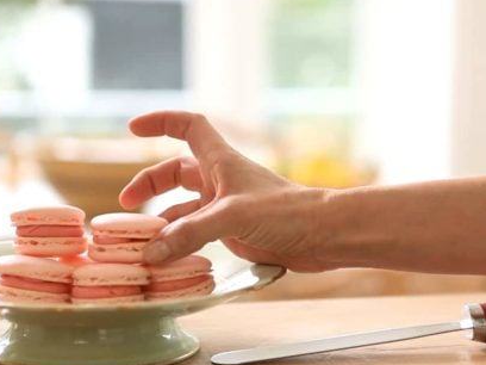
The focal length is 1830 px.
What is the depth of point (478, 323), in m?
1.061
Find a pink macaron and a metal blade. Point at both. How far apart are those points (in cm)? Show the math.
Pink macaron: at (31, 279), depth ~ 98.5 cm
Metal blade: at (336, 344), depth ~ 104.2 cm
Gap across the image ~ 17.0 cm
Depth gap = 104.2 - 98.5 = 5.7 cm
Straight-line distance = sqrt(gap across the image**2 + depth gap**2) = sqrt(17.0**2 + 5.7**2) = 17.9 cm
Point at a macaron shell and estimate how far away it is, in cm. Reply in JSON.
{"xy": [33, 268], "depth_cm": 98.1}
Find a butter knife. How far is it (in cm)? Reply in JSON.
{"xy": [484, 323], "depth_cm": 106.0}
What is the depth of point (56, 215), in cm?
101.4
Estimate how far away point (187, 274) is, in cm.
100.0
